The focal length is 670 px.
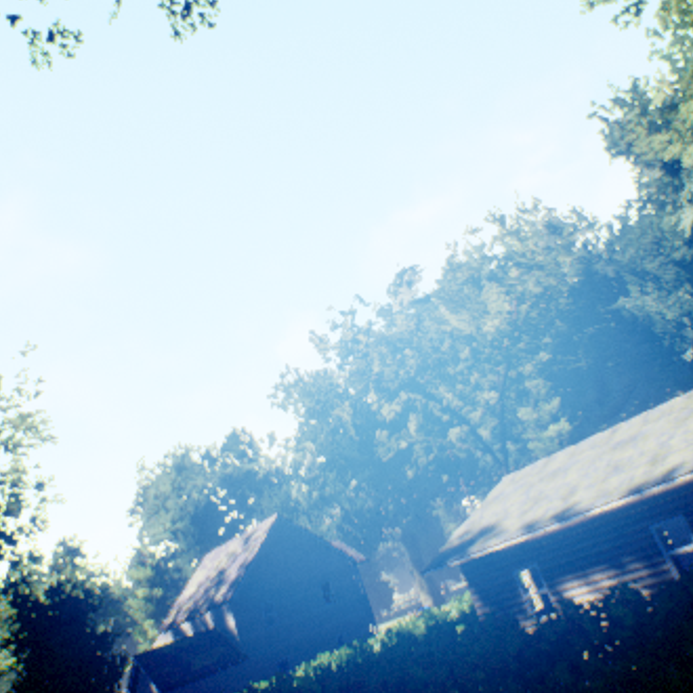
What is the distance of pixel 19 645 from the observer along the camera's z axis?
22640 millimetres

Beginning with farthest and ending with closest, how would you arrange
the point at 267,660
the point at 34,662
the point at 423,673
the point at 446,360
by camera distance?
the point at 267,660
the point at 446,360
the point at 34,662
the point at 423,673

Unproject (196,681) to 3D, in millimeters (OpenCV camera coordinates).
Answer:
(-8731, 19408, 40278)

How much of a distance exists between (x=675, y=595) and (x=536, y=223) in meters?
64.7

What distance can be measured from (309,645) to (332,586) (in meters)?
4.40

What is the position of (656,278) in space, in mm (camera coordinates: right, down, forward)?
(24793, -5560, 53706)

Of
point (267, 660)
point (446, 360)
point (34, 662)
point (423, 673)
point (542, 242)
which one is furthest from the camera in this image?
point (542, 242)

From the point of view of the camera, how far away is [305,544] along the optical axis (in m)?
49.0

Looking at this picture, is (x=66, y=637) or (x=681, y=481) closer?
(x=681, y=481)

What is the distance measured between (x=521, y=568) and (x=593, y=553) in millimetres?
2634

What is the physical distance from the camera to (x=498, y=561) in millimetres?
22409

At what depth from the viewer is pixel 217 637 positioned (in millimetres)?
43983

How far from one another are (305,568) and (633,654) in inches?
1620

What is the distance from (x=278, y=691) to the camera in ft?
57.6

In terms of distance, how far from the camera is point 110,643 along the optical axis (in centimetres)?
2292

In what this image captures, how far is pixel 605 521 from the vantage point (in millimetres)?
19591

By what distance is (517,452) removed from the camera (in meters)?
78.0

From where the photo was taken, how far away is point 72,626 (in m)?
22.7

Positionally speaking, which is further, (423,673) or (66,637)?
(66,637)

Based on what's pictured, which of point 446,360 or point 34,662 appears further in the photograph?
point 446,360

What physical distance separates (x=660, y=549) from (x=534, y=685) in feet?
32.4

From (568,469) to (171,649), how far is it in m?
30.0

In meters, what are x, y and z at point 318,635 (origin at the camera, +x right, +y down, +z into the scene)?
(-1.88, 19.27, 46.31)
